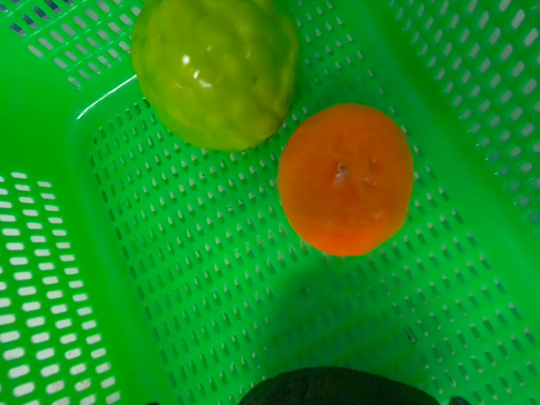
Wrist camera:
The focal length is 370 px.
Find the depth of the orange at [346, 162]. -> 0.147 m
the orange at [346, 162], width -> 0.057 m
